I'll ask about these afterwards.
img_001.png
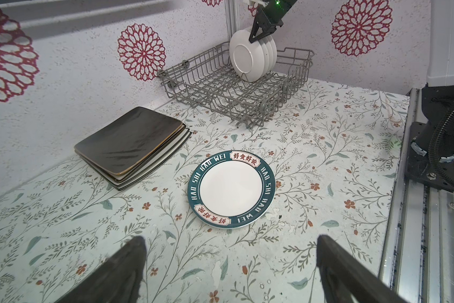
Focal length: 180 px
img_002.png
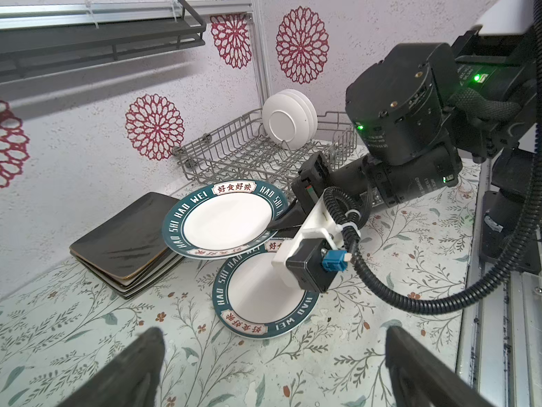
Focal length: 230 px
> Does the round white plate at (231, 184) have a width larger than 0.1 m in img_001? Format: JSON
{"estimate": true}
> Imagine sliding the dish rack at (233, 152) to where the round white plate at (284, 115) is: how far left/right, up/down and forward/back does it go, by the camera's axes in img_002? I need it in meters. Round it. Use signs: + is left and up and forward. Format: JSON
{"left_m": -0.18, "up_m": 0.07, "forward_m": -0.18}
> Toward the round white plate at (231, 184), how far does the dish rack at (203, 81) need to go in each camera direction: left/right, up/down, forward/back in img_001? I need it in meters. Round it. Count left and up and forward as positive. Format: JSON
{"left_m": -0.13, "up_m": -0.34, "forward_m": -0.42}
